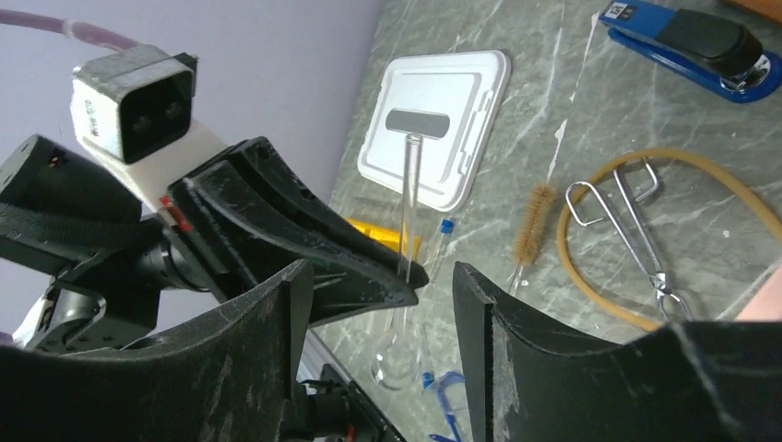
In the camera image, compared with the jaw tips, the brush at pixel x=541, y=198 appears higher.
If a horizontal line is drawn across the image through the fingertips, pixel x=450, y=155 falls above it.
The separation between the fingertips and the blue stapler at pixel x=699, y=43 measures 28.6 cm.
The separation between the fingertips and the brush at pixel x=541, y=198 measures 29.5 cm.
